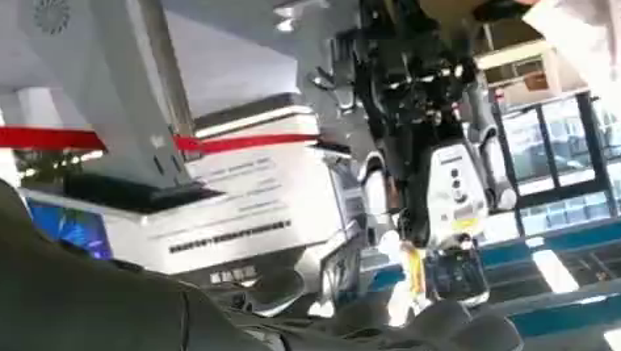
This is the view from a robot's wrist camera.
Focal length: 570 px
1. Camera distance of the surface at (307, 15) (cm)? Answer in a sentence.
The range from the camera to the surface at (307, 15) is 376 centimetres.
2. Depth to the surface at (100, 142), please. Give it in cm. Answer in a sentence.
In camera coordinates, the surface at (100, 142) has a depth of 142 centimetres.
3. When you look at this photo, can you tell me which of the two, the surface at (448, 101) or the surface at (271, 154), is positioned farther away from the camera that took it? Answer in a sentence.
Of the surface at (448, 101) and the surface at (271, 154), the camera is farther from the surface at (271, 154).
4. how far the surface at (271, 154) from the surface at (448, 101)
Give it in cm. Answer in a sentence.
The surface at (448, 101) lies at a distance from the surface at (271, 154) of about 535 centimetres.
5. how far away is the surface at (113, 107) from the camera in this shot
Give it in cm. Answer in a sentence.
The surface at (113, 107) has a depth from the camera of 140 centimetres.
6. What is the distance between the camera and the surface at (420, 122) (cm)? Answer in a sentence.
From the look of it, the surface at (420, 122) is 223 centimetres from the camera.
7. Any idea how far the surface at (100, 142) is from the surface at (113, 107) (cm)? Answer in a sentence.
The vector from the surface at (100, 142) to the surface at (113, 107) has a length of 9 centimetres.
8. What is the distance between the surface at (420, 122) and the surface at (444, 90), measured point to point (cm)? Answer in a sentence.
The segment joining the surface at (420, 122) and the surface at (444, 90) has a length of 16 centimetres.
